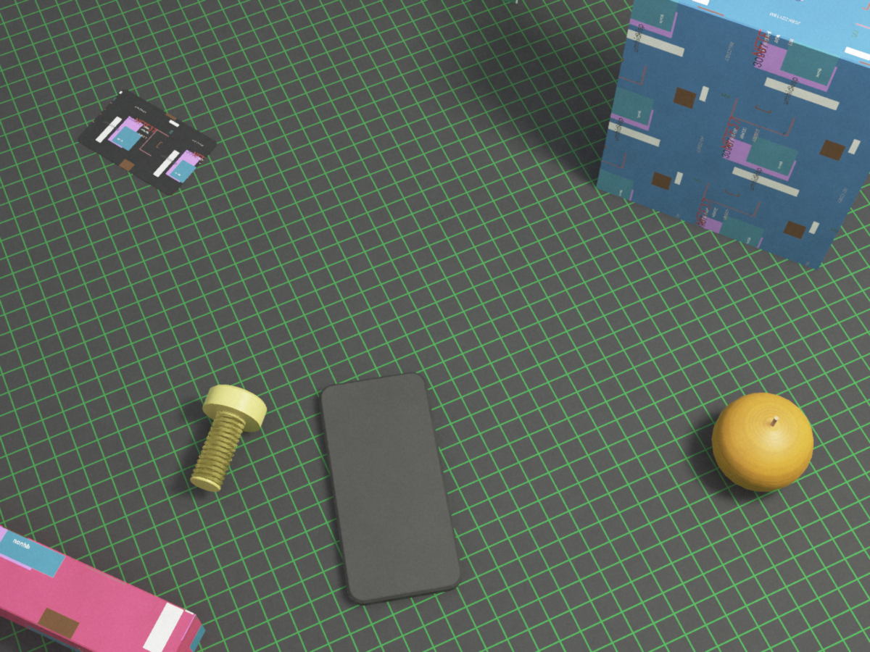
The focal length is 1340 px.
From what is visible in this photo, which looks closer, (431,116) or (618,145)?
(618,145)

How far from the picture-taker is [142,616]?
76.2cm

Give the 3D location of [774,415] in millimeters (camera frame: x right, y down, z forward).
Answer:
(202, 53, 800)

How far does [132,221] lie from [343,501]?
25.5 cm

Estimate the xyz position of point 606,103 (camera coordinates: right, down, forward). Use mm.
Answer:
(124, -161, 968)

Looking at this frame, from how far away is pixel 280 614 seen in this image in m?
0.802

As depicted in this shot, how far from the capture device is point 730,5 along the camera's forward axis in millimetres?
744

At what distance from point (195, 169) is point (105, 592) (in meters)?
0.315

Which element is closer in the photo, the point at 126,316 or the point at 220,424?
the point at 220,424

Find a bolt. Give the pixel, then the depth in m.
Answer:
[225, 432], 0.824 m

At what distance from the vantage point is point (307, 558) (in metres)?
0.817

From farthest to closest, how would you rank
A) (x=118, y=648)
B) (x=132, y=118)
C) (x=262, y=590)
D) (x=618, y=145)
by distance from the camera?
(x=132, y=118) → (x=618, y=145) → (x=262, y=590) → (x=118, y=648)

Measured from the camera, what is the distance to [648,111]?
0.838 metres

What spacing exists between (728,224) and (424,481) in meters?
0.273

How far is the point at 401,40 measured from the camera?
3.259ft

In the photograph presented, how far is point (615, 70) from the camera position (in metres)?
0.981

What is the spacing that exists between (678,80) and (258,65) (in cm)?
33.2

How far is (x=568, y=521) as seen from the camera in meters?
0.828
